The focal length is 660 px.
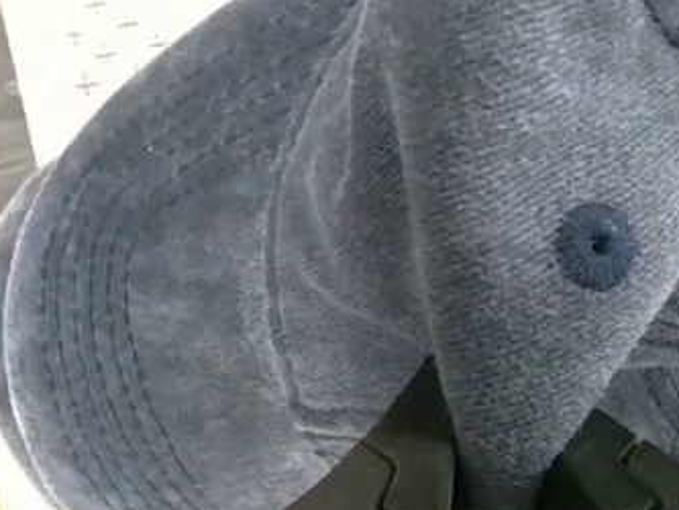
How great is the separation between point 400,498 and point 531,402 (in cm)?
2.9

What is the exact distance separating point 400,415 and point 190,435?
85 mm

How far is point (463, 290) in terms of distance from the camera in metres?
0.086

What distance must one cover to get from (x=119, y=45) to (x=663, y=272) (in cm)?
19.4

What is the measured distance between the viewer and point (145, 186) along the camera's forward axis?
0.139 metres

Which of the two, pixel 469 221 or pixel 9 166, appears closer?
pixel 469 221

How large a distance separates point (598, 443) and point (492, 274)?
0.98 inches

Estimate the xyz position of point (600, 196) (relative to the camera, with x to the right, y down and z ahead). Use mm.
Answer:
(34, -8, 82)

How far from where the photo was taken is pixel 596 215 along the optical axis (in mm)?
82

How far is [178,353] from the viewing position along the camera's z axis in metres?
0.149

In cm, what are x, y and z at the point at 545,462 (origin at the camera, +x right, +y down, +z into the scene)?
(2.4, 2.4, 7.5)

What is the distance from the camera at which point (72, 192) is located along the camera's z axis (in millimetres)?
145

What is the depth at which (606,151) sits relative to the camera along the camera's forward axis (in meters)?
0.082

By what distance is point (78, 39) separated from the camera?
0.741 ft

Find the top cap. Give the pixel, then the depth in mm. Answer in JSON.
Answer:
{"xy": [598, 182], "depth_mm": 82}

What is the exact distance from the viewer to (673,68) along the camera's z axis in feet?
0.275

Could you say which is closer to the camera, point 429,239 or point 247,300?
point 429,239
